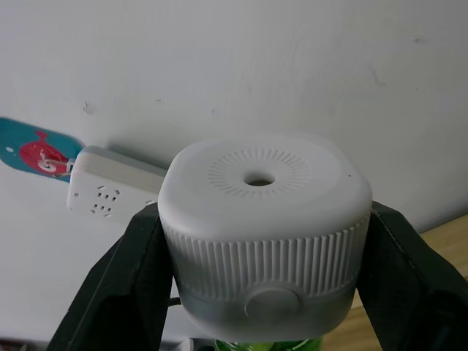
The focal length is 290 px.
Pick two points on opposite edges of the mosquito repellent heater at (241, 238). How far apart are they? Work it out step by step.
Actual size ≈ 5.1 cm
Edge pixels: (166, 238), (365, 238)
Apparent size = 365 - 166 = 199 px
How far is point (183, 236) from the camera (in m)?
0.067
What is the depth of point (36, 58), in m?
0.203
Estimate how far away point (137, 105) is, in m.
0.225
